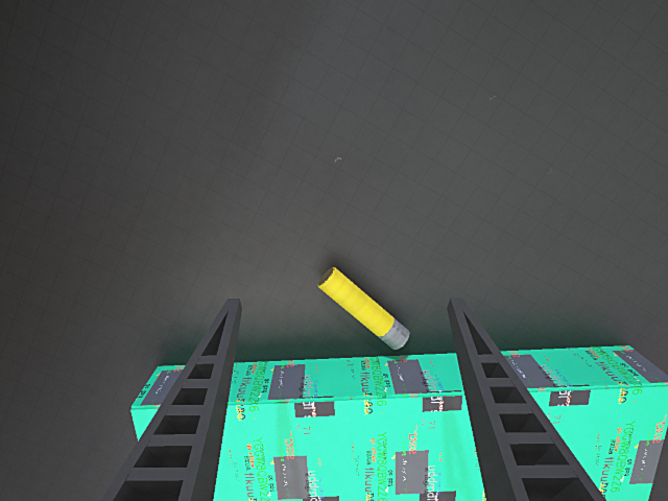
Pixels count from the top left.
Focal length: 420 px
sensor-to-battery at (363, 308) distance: 16.9 cm
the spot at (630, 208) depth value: 16.8 cm
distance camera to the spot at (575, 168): 16.3 cm
